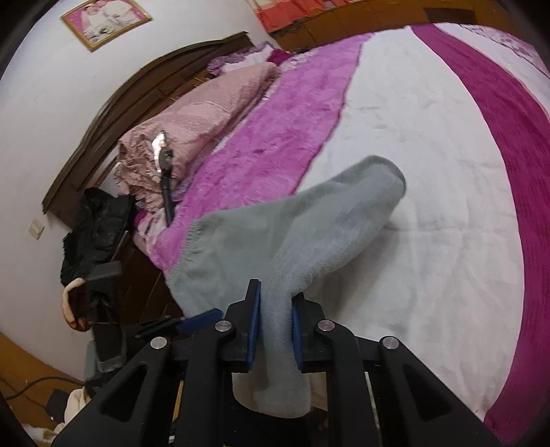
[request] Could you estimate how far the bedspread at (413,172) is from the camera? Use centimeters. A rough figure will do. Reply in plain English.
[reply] The bedspread at (413,172) appears at a camera distance of 19 centimeters.
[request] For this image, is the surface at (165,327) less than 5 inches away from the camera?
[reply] Nope.
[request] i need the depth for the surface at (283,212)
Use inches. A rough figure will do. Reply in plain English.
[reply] The depth of the surface at (283,212) is 10 inches.
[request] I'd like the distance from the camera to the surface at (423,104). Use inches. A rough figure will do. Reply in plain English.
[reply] In camera coordinates, the surface at (423,104) has a depth of 9 inches.
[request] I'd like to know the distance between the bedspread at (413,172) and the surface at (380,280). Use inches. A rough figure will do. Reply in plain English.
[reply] From the bedspread at (413,172) to the surface at (380,280) it is 5 inches.
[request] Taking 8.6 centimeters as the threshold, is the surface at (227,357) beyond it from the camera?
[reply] Nope.
